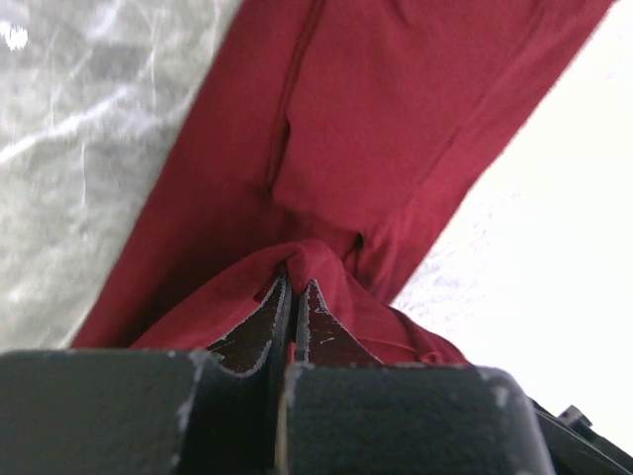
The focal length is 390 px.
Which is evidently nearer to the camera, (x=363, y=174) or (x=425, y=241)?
(x=363, y=174)

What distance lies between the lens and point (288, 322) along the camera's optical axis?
0.103 m

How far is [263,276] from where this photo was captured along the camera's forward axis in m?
0.181

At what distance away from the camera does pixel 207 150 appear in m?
0.179

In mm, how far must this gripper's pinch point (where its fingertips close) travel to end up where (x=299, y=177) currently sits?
86

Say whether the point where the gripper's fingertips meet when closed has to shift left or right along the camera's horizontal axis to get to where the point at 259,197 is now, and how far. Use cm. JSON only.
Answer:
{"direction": "left", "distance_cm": 2.5}

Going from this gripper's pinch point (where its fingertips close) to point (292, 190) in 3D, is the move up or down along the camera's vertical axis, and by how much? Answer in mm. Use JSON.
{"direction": "up", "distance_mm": 46}

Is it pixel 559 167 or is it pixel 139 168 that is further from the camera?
pixel 559 167

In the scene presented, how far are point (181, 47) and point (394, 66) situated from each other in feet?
0.379

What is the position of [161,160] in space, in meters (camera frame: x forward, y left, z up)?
(0.172, 0.068, 0.035)

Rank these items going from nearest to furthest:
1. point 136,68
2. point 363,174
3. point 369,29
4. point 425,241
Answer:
point 136,68, point 369,29, point 363,174, point 425,241

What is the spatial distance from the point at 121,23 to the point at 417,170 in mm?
199

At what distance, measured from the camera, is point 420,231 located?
0.332 meters

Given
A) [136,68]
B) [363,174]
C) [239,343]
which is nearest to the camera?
[239,343]

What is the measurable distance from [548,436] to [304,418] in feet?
0.917

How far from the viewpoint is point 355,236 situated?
0.275m

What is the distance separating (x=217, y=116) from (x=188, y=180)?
33 mm

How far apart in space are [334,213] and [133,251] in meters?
0.120

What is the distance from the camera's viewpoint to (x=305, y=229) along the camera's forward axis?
248 millimetres

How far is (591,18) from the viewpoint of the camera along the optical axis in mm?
280

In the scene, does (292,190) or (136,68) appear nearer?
(136,68)

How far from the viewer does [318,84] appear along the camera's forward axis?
191 millimetres

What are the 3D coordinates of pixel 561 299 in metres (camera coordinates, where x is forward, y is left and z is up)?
(0.692, -0.445, -0.107)

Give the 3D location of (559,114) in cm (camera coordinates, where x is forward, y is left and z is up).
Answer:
(38.1, -24.3, 12.5)

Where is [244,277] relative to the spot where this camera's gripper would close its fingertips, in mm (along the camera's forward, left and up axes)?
(38, 28, 0)

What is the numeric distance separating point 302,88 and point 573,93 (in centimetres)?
32.5

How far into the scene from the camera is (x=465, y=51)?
23.4cm
